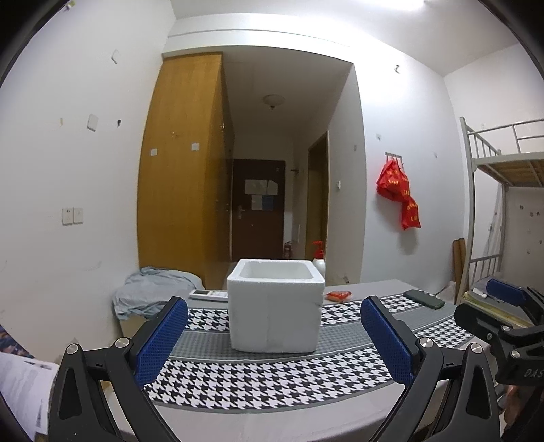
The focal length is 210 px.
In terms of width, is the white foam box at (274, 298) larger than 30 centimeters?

No

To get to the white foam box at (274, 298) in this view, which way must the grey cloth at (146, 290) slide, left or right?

right

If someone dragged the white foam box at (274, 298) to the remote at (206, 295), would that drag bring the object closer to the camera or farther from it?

farther

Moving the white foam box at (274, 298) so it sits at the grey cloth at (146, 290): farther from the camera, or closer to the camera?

farther

